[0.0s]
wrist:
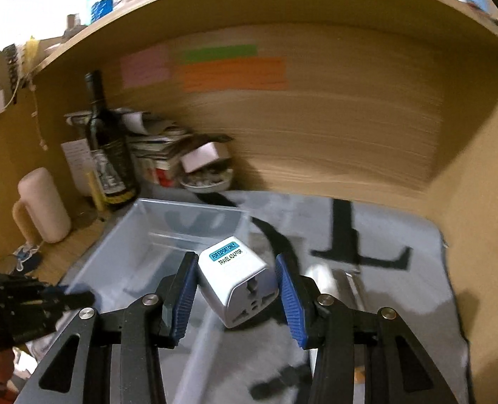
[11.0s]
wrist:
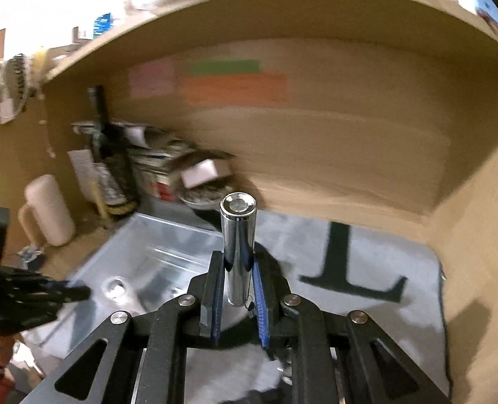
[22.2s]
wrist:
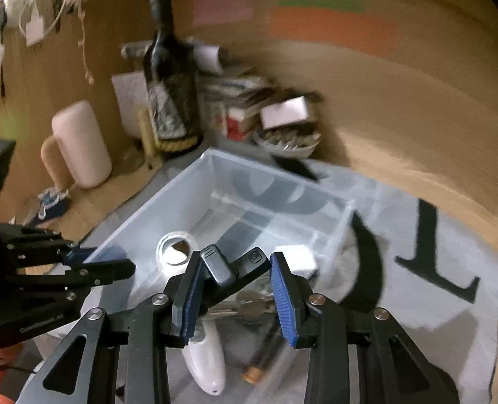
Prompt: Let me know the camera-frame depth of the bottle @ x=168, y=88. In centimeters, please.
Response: 24.2 centimeters

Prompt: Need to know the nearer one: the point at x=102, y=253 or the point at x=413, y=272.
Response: The point at x=102, y=253

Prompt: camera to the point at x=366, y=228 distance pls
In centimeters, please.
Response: 24.8 centimeters

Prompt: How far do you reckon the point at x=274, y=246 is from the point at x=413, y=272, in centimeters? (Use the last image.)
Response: 17.9 centimeters

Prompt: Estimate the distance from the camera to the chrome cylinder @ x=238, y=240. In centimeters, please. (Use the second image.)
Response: 9.6 centimeters

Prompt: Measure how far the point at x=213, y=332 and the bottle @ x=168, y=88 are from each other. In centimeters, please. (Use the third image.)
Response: 27.9 centimeters

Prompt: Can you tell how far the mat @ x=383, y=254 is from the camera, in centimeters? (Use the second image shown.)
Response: 30.1 centimeters

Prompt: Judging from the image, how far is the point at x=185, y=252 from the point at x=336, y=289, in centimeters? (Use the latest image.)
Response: 15.1 centimeters

